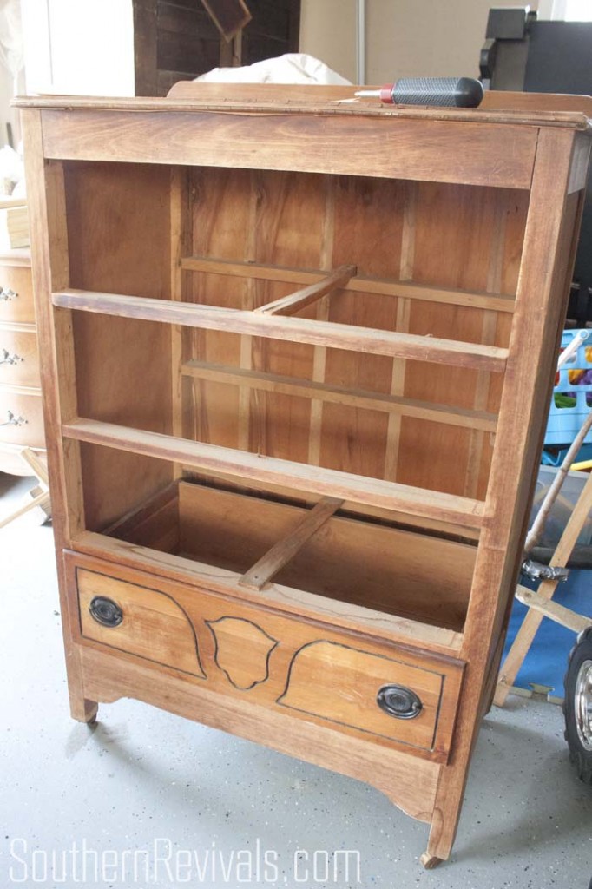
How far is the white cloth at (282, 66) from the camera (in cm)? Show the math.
Edge pixels: (196, 78), (350, 81)
Physical span across the line of sight ≈ 39.3 cm
Span in the image = sqrt((350 - 196)^2 + (81 - 78)^2) = 154 px
Focal length ≈ 750 px
Depth = focal length * physical span / span in the image = 750 * 39.3 / 154 = 191.4 cm
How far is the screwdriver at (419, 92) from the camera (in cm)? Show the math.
Edge pixels: (354, 93), (484, 92)
Physical span across the line of sight ≈ 19.3 cm
Span in the image = sqrt((484 - 354)^2 + (93 - 92)^2) = 130 px
Depth = focal length * physical span / span in the image = 750 * 19.3 / 130 = 111.3 cm
